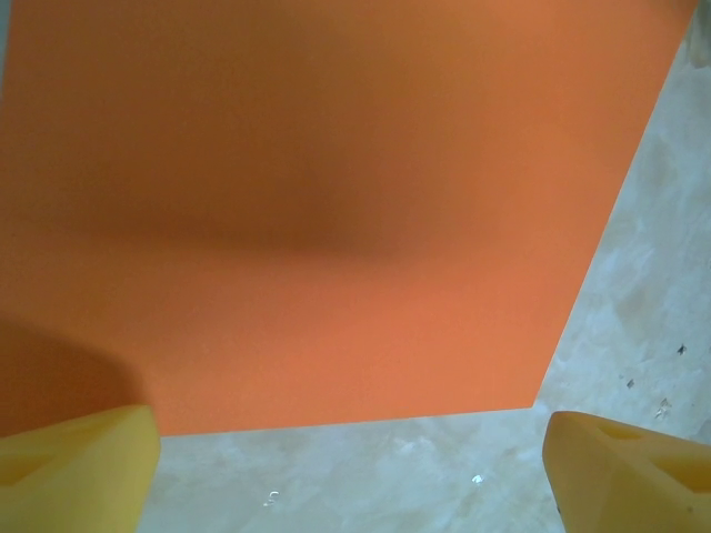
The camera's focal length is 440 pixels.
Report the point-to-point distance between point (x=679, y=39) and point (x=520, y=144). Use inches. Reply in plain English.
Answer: The estimated distance from point (x=520, y=144) to point (x=679, y=39) is 3.4 inches.
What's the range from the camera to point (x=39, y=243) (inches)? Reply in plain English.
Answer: The distance from the camera to point (x=39, y=243) is 3.2 inches.
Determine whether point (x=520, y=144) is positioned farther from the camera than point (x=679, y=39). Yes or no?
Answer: No
